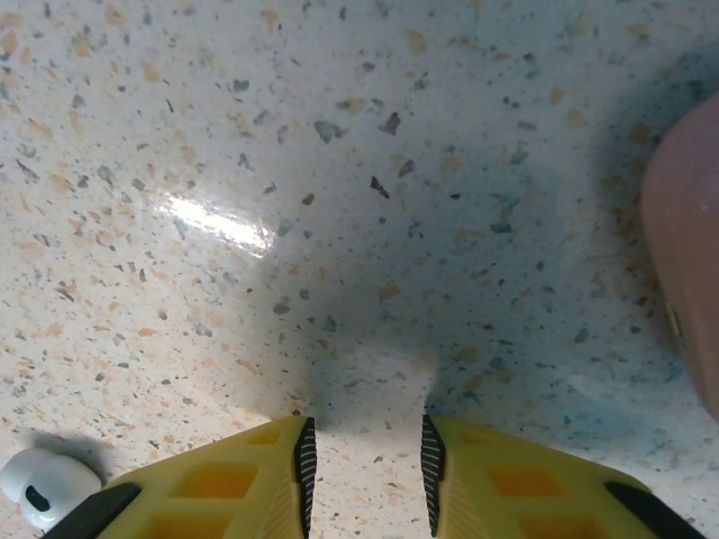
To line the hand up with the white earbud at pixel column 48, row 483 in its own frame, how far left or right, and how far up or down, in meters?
Move 0.079 m to the left and 0.023 m down.

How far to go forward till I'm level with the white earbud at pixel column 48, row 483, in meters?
Close to 0.006 m.

